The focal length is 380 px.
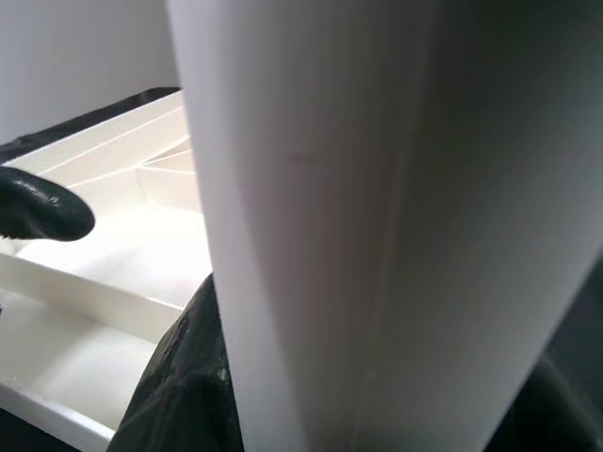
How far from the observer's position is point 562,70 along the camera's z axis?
0.040m

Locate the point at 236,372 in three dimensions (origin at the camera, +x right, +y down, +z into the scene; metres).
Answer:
(-0.010, 0.024, 0.061)

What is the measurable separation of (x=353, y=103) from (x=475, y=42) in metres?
0.013

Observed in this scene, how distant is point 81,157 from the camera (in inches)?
12.14

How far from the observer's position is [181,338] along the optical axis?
65 millimetres

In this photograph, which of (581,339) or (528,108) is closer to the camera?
(528,108)

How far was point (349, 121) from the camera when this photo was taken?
0.043 meters

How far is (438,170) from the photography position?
1.70 inches

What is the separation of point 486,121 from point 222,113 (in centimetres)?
3.2

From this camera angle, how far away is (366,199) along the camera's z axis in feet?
0.151

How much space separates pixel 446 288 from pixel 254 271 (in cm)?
2.7

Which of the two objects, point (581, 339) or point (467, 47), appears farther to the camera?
point (581, 339)

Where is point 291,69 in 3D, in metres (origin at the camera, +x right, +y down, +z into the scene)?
(-0.001, -0.017, 0.044)

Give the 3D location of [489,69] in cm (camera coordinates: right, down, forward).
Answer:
(1.9, -1.6, 3.9)

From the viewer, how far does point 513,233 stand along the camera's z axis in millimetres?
47

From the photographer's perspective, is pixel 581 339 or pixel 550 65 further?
pixel 581 339

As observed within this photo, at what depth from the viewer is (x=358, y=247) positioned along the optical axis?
0.049 meters

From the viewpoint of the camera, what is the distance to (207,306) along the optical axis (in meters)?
0.069

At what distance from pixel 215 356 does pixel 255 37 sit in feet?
0.154

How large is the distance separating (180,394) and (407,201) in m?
0.043
